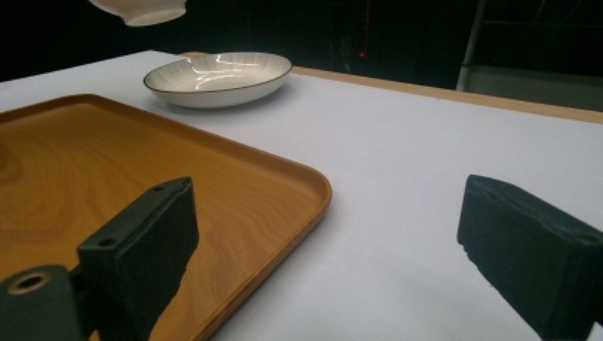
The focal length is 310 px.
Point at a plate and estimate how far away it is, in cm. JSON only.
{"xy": [216, 78], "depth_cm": 43.2}
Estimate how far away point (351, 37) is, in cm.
147.7
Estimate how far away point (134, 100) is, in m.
0.39
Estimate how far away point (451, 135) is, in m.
0.28
